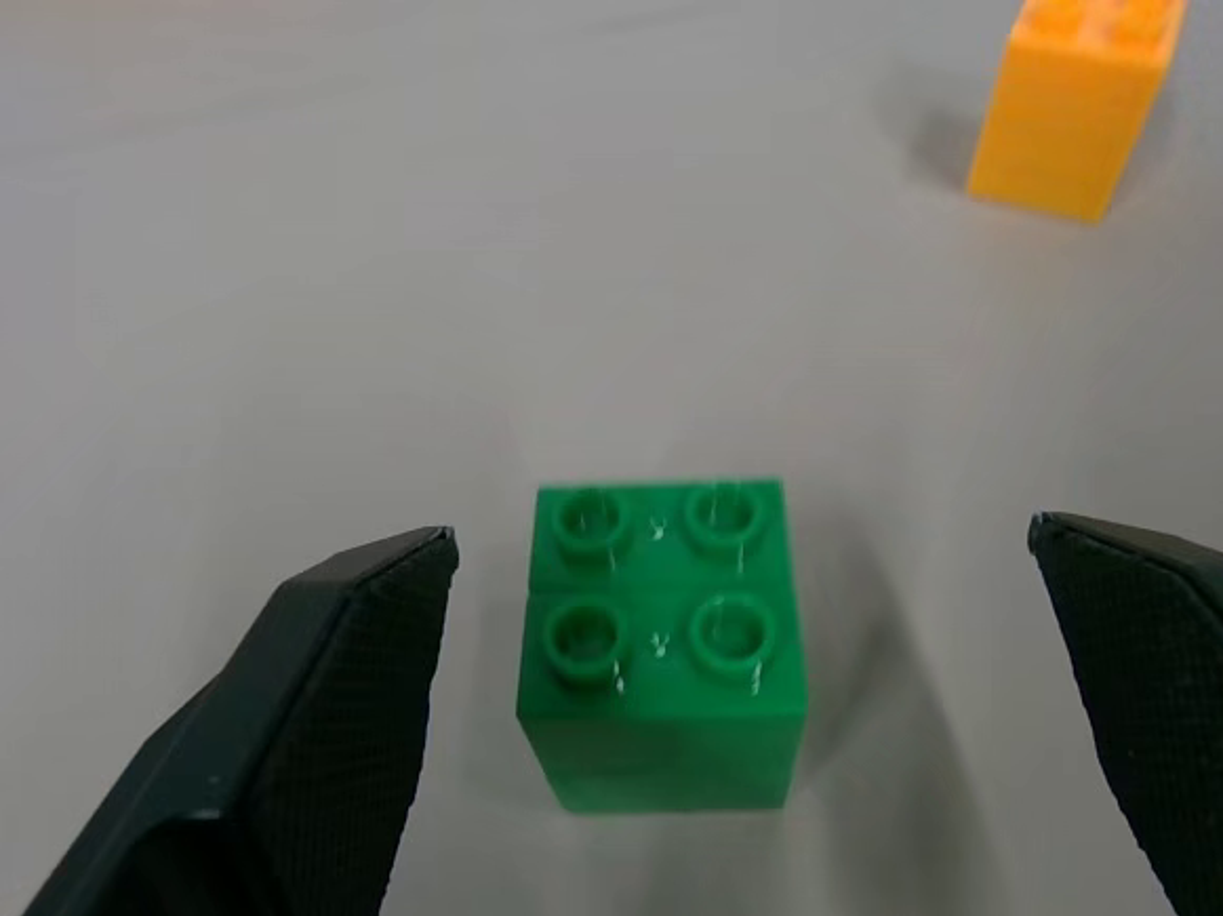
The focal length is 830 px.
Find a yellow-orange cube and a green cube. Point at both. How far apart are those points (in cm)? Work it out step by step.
Yellow-orange cube: at (1072, 108), depth: about 17.1 cm
Green cube: at (664, 643), depth: about 9.9 cm
Difference across the image: about 13.1 cm
Depth difference = 17.1 - 9.9 = 7.2 cm
Distance = sqrt(difference across the image^2 + depth difference^2) = sqrt(13.1^2 + 7.2^2) = 14.9 cm
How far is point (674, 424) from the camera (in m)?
0.160
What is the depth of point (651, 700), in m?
0.095
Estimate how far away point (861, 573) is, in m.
0.140
